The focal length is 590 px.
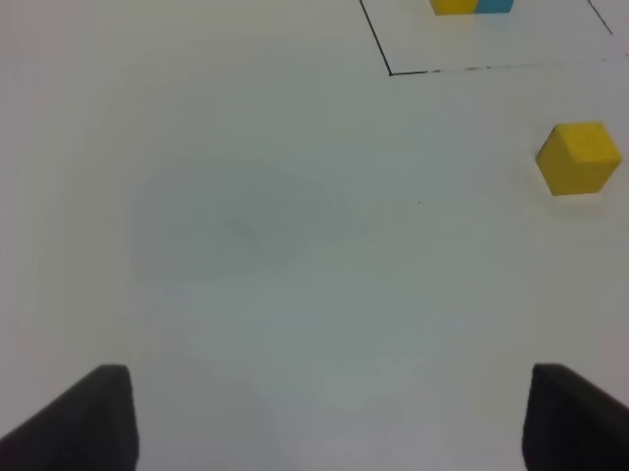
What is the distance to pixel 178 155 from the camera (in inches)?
17.89

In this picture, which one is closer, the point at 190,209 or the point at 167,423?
the point at 167,423

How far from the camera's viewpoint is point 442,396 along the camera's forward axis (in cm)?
36.5

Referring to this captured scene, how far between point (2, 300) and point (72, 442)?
324mm

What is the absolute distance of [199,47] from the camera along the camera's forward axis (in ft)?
1.723

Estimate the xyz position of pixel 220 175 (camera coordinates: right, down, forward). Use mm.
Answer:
(-74, -48, 447)

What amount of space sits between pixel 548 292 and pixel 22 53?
457 millimetres

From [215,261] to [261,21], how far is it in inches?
10.41

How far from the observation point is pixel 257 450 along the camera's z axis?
0.337 m

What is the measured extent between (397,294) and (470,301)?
5.0 cm

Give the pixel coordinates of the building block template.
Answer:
(462, 7)

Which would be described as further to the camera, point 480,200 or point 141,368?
point 480,200

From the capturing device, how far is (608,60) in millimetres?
568

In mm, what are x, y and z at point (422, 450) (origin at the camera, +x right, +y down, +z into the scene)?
(59, 122, 345)

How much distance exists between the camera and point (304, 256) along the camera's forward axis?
16.26 inches

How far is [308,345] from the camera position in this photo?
1.232 feet

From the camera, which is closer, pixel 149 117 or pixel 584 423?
pixel 584 423

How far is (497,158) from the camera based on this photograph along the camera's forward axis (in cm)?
48.3
